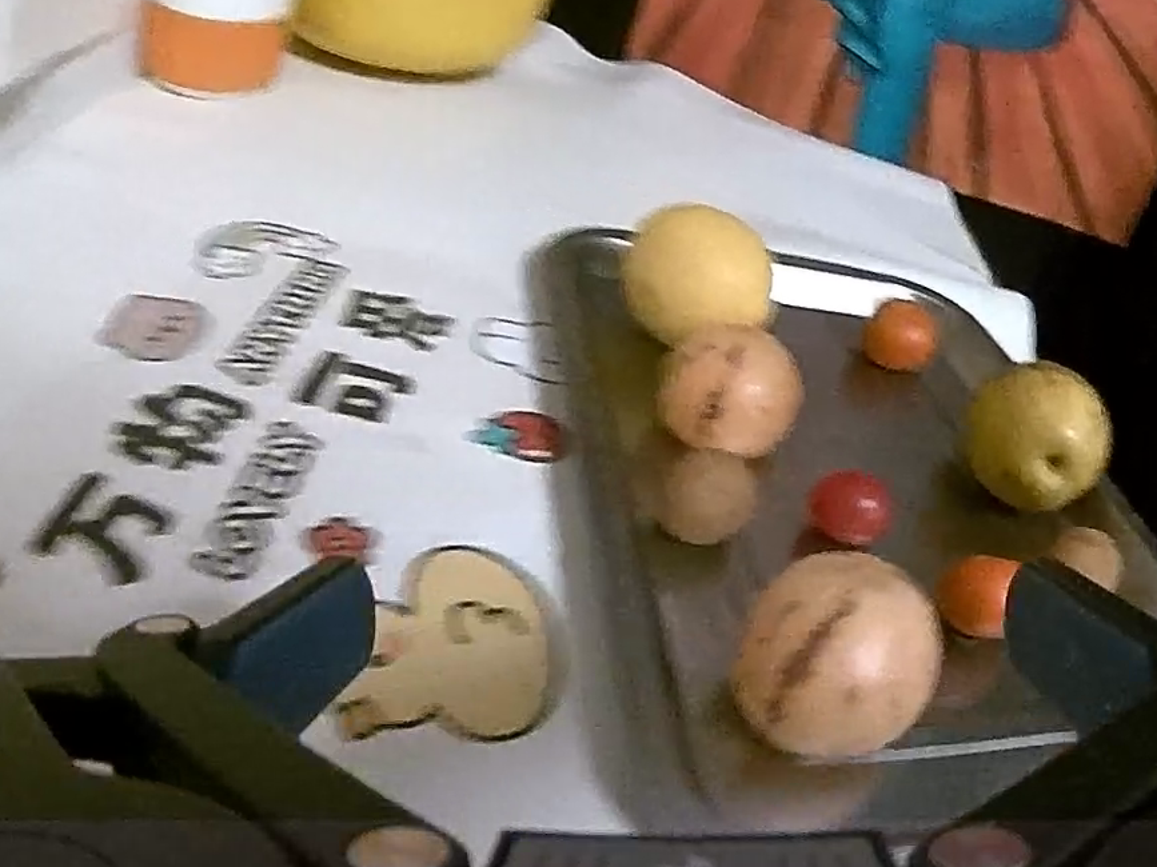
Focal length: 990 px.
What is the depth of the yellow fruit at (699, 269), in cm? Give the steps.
Physical span ≈ 5.5 cm
Edge pixels: (622, 287), (769, 254)
Span in pixels = √((769 - 622)² + (287 - 254)²) = 151 px
Depth = focal length · physical span / span in pixels = 990 · 5.5 / 151 = 36.1 cm
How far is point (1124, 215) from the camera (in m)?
1.041
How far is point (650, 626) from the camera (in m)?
0.245
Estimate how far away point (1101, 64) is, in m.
0.956
